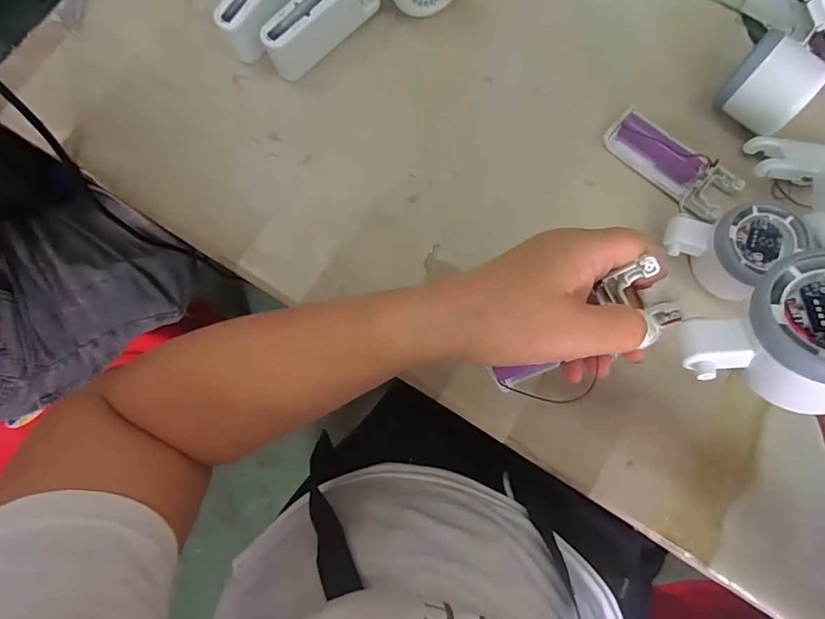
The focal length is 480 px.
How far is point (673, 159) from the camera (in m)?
0.36
